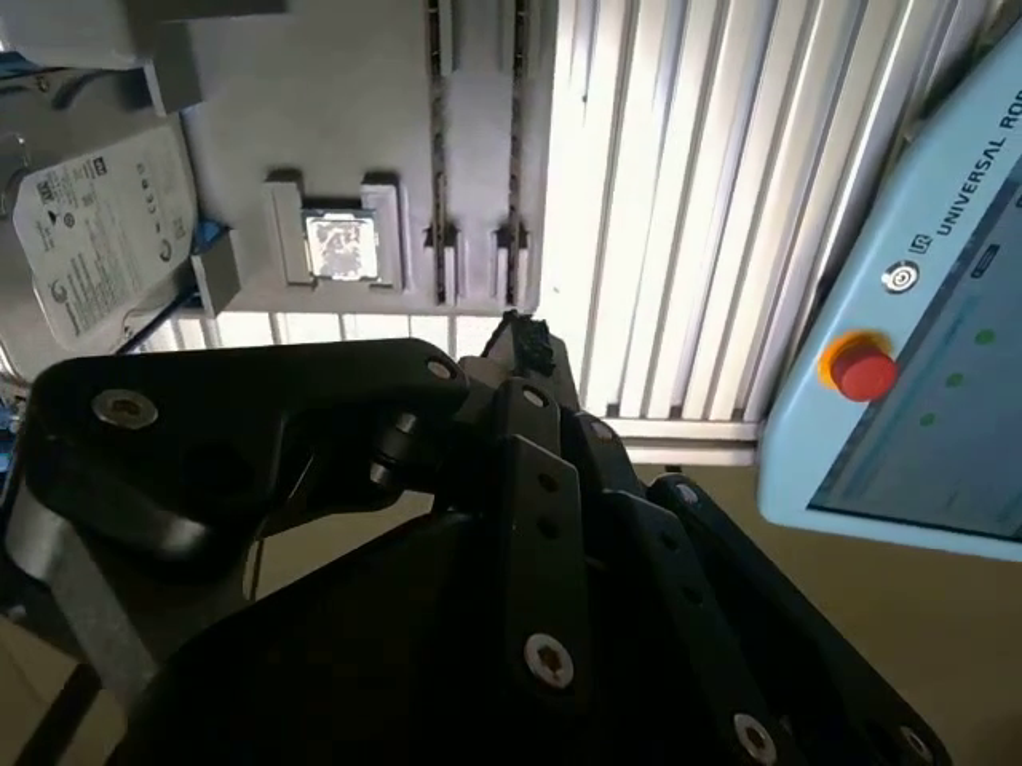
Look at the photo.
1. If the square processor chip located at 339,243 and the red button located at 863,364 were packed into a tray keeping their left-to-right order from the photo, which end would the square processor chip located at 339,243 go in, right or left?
left
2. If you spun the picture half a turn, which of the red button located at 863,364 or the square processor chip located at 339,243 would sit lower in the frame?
the square processor chip
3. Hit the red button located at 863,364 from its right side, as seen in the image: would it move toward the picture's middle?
yes
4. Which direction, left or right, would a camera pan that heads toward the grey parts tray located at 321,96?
left
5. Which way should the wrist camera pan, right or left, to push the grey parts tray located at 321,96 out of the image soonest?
right
